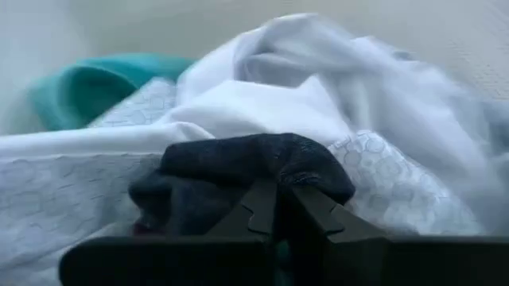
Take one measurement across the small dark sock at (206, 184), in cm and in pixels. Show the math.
Actual span ≈ 7.4 cm
Edges: (133, 200), (335, 158)
Apparent span = √((335 − 133)² + (200 − 158)²) = 206 px
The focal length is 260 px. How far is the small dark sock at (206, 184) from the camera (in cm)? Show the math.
Distance from the camera = focal length × actual span ÷ apparent span = 260 × 7.4 ÷ 206 = 9.3 cm
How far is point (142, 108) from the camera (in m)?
0.122
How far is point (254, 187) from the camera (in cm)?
8.9
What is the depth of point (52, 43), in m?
0.202
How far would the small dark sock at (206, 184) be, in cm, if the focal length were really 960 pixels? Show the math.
Distance from the camera = focal length × actual span ÷ apparent span = 960 × 7.4 ÷ 206 = 34.5 cm
